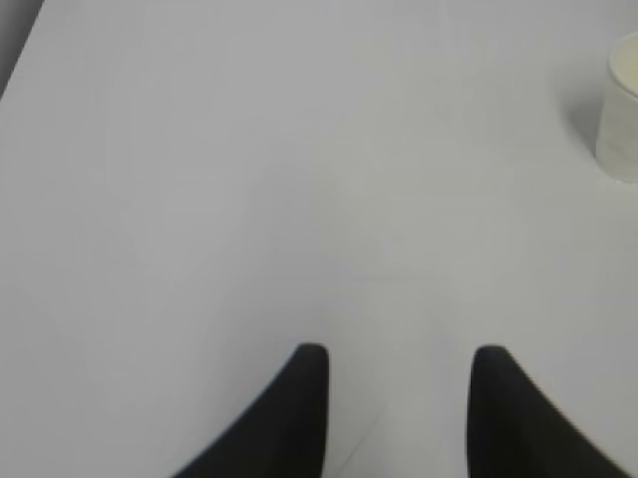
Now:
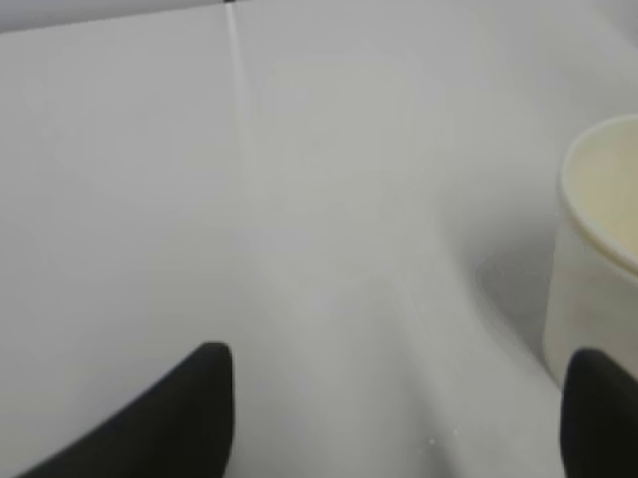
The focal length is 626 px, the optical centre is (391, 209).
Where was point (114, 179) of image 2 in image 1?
[377, 48]
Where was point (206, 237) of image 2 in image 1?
[427, 82]
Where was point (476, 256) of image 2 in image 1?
[569, 106]
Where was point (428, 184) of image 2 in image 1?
[549, 67]
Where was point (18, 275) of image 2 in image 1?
[340, 89]
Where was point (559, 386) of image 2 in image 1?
[598, 164]
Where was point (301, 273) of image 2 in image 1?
[476, 104]
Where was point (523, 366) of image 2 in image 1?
[582, 154]
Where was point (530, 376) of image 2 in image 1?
[584, 159]
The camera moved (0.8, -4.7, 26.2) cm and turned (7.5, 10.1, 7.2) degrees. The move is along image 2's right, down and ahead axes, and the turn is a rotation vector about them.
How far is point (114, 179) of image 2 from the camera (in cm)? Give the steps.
Match in image 1: (377, 48)
Lens distortion: small
Corrected for the turn = (377, 48) rotated by (-7.5, -10.1, -7.2) degrees = (252, 140)
Shift in x = 252 - 114 = 138 px
Pixels from centre = 252 - 391 = -139 px
Depth = (focal length * move right - pixels from centre * move ahead) / shift = (626 * 0.8 - (-139) * 26.2) / 138 = (500.8 - (-3641.8)) / 138 = 4142.6 / 138 = 30.0 cm
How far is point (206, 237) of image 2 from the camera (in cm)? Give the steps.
Match in image 1: (427, 82)
Lens distortion: small
Corrected for the turn = (427, 82) rotated by (-7.5, -10.1, -7.2) degrees = (306, 168)
Shift in x = 306 - 206 = 100 px
Pixels from centre = 306 - 391 = -85 px
Depth = (focal length * move right - pixels from centre * move ahead) / shift = (626 * 0.8 - (-85) * 26.2) / 100 = (500.8 - (-2227)) / 100 = 2727.8 / 100 = 27.3 cm
